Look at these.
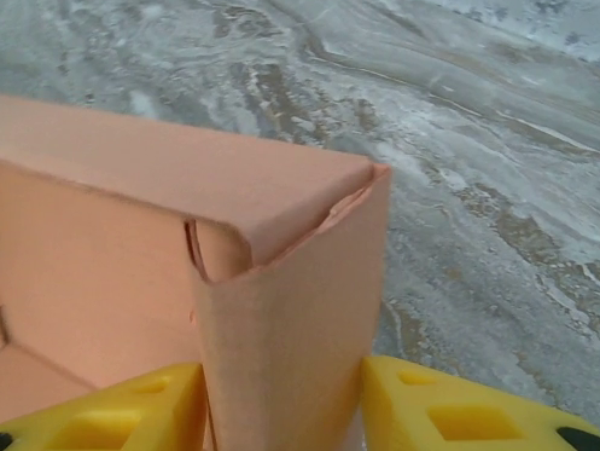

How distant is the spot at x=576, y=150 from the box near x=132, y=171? 12.3 inches
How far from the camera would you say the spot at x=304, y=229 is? 2.7 inches
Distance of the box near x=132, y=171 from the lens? 3.1 inches
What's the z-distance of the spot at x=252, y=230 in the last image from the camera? 2.4 inches
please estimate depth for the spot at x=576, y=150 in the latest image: 12.1 inches
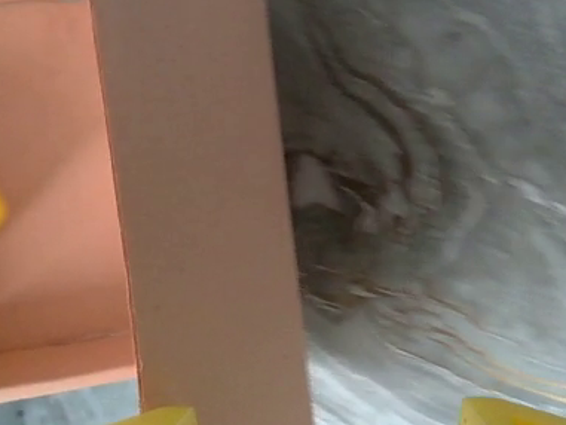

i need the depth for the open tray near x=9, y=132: 8.6 inches
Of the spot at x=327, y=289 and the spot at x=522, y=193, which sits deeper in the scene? the spot at x=327, y=289
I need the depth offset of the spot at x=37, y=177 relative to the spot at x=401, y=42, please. 2.8 inches
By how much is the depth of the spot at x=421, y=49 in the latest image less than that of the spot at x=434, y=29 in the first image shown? 9.2 inches
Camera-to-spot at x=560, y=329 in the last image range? 4.9 inches
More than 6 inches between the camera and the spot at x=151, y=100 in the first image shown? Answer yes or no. yes
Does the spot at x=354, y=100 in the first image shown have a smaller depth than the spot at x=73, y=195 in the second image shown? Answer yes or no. no
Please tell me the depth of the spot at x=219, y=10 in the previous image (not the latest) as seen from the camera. 13.9 inches
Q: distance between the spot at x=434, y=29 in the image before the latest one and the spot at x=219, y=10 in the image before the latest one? 6.8 inches
